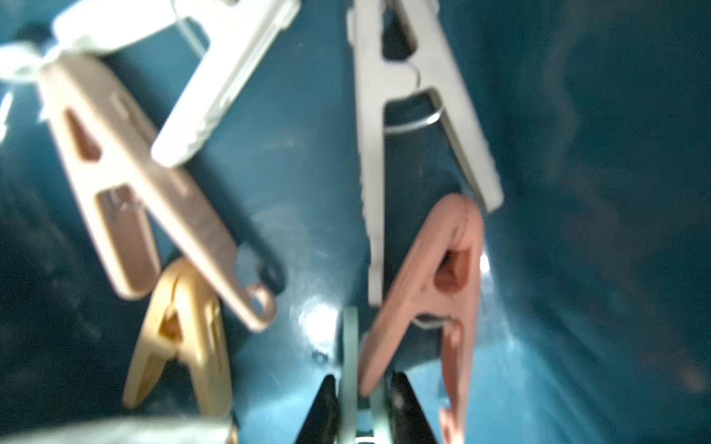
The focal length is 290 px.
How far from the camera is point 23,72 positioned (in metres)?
0.071

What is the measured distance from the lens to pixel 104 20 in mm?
65

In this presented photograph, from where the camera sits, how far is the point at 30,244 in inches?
3.53

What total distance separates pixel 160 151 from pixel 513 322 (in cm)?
11.0

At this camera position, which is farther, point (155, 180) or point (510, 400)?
point (510, 400)

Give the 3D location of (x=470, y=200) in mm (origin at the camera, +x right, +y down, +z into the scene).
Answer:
(29, -5, 73)

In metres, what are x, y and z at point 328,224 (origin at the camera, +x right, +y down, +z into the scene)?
(-0.008, 0.001, 0.085)

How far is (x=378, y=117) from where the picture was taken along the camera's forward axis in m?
0.067

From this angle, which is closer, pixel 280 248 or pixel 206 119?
pixel 206 119

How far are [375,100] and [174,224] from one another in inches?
2.29

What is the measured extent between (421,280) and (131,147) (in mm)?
78

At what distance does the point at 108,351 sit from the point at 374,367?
0.094m

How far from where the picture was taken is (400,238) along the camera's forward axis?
0.085 m

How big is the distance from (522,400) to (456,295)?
0.058m

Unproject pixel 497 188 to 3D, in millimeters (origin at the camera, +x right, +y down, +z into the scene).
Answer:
(36, -8, 72)

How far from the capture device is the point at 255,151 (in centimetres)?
8.0

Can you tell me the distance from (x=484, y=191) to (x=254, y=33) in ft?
0.205

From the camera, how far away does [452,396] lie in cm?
8.6

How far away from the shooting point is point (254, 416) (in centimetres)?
11.3

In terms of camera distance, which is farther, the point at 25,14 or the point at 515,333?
the point at 515,333

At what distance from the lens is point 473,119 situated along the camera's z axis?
0.217 ft
